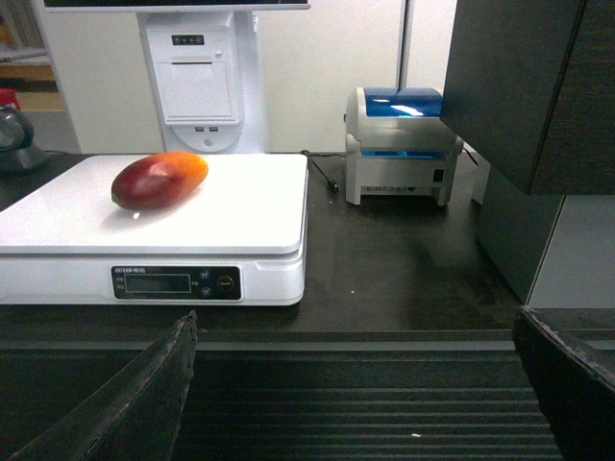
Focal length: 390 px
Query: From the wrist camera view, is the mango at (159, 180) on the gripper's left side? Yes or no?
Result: yes
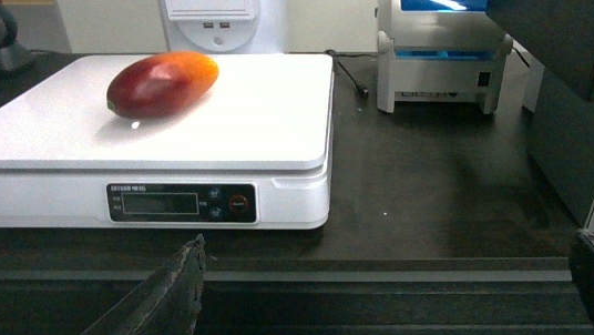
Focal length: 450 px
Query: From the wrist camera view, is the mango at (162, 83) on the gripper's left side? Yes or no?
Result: yes
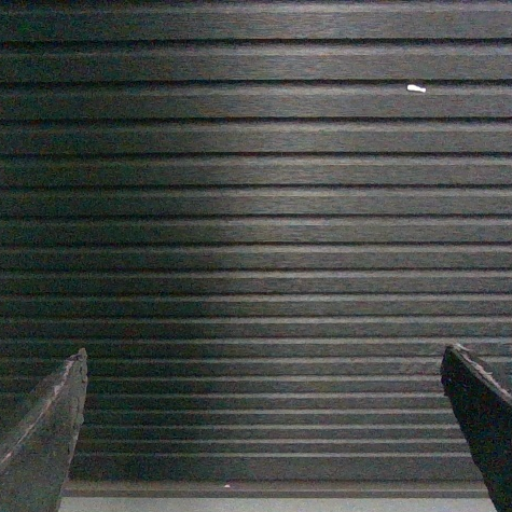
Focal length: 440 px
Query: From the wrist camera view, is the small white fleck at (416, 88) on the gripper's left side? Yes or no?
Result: no
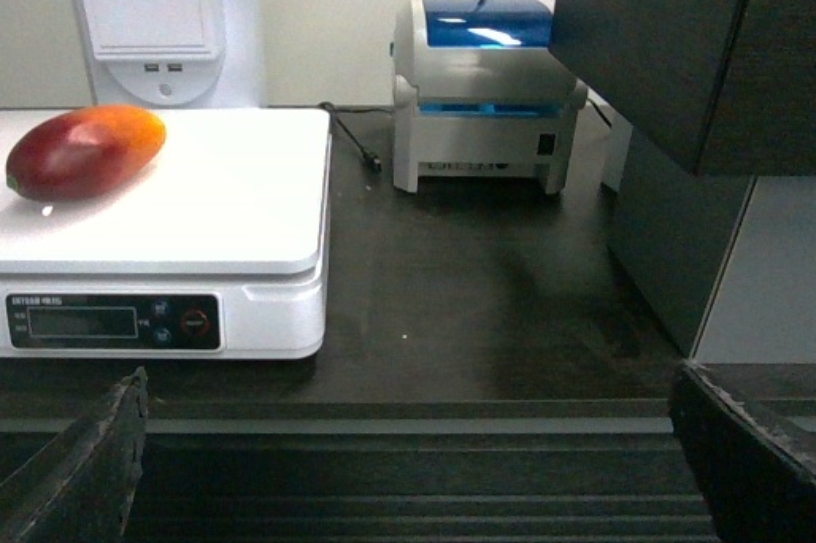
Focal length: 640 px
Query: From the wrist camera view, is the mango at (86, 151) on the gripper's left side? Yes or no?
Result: yes
